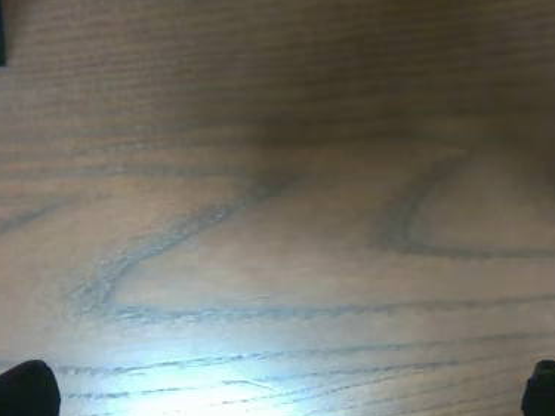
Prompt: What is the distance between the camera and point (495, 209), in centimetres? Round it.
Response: 22 cm

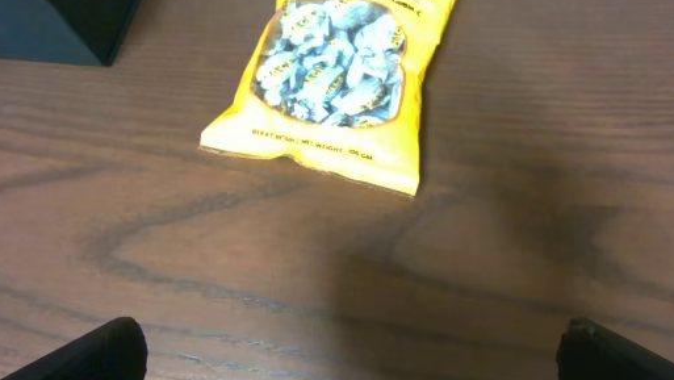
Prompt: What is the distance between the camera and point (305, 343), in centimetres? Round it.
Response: 19 cm

